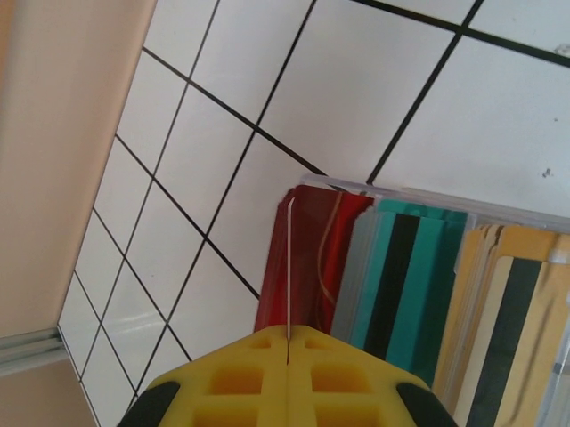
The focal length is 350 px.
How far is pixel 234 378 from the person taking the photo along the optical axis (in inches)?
2.85

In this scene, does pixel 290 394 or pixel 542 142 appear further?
pixel 542 142

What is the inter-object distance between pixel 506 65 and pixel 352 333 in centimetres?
13.8

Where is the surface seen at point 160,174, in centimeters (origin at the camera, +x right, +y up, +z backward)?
(-11.7, 3.9, -33.6)

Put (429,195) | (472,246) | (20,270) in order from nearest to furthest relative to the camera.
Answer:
1. (472,246)
2. (429,195)
3. (20,270)

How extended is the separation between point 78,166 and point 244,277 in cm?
29.8

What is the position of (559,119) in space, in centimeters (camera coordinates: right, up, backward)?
(11.6, 4.0, -14.6)

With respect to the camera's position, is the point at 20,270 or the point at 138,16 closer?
the point at 138,16

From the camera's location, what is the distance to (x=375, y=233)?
0.416ft

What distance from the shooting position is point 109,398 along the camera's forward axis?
15.57 inches

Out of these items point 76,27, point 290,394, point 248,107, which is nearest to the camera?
point 290,394

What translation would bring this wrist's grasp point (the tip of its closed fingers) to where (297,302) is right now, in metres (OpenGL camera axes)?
(0.004, -0.002, -0.054)

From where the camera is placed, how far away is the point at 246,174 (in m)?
0.26

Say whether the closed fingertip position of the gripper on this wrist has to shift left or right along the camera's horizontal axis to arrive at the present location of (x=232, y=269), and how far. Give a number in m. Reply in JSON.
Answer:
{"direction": "left", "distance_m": 0.041}

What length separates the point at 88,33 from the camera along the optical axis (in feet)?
1.18

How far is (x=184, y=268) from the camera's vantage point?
310 mm

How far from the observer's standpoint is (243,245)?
0.865ft

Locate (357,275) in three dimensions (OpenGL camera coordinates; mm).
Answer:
(27, -22, -130)

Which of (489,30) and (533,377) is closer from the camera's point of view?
(533,377)

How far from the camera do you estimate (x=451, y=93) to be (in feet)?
0.57

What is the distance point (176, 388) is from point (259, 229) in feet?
0.63

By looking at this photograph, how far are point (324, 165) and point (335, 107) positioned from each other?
0.04 meters

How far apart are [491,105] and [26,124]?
428mm

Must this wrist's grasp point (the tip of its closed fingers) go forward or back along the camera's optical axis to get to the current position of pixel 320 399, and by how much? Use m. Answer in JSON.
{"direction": "back", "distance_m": 0.034}

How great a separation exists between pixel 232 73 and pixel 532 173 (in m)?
0.21

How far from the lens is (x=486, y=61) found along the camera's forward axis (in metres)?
0.16

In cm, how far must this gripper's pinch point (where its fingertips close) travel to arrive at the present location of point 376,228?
5.5
